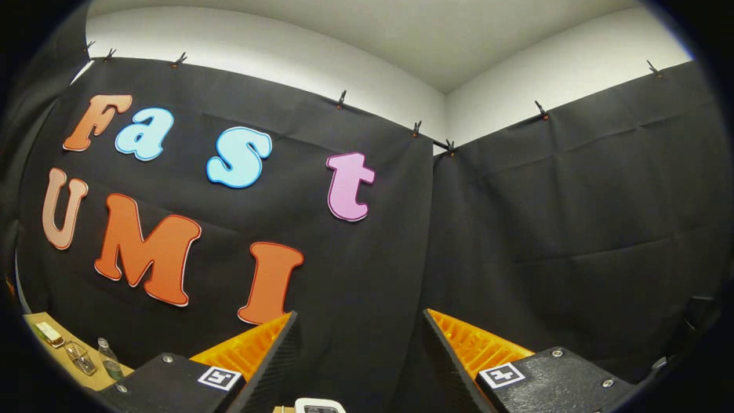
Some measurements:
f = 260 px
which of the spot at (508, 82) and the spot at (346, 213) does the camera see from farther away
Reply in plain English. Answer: Farther: the spot at (508, 82)
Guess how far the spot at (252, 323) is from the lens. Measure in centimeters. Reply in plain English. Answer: I'd estimate 61.6 centimetres.
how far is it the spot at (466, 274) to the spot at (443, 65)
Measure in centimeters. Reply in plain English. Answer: Roughly 242.3 centimetres.
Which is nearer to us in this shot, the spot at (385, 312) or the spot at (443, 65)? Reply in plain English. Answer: The spot at (385, 312) is in front.
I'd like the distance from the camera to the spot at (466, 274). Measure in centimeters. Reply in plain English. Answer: Looks like 78.0 centimetres.
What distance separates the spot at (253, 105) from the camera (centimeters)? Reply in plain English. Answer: That's 78.1 centimetres.
